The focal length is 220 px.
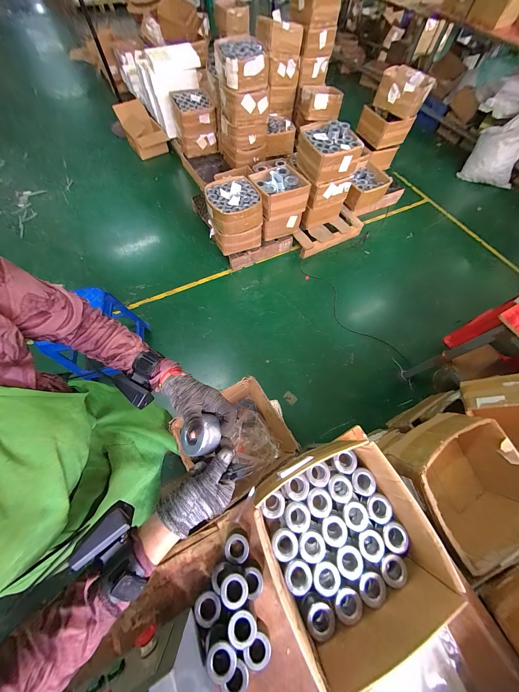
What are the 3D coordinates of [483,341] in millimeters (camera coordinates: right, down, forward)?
(947, -18, 946)

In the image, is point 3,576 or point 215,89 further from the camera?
point 215,89

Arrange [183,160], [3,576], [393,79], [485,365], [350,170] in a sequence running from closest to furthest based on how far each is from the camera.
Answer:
[3,576] < [485,365] < [350,170] < [393,79] < [183,160]

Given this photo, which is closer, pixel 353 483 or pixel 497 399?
pixel 353 483

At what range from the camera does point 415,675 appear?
1.584ft

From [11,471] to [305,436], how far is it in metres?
1.325

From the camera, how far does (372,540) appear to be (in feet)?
1.785

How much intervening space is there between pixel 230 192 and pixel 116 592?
1.770 m

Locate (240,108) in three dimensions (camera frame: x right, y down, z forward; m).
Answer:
(-0.137, -1.711, 1.617)

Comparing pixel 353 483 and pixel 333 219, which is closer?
pixel 353 483

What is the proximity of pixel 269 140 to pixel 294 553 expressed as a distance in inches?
111.10

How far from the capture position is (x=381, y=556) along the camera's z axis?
509 mm

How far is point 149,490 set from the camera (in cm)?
70.3

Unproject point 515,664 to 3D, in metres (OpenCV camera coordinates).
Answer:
(0.569, 0.707, 0.498)

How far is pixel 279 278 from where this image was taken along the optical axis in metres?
1.774

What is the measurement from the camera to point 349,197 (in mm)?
1839

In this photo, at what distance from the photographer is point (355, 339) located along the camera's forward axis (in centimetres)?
156.1

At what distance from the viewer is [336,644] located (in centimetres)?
44.7

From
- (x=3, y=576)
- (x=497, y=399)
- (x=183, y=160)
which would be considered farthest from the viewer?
(x=183, y=160)

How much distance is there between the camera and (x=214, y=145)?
2062 mm

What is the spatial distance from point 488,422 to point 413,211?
2190mm

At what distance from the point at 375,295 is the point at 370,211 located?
90.7cm

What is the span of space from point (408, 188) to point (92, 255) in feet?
9.257
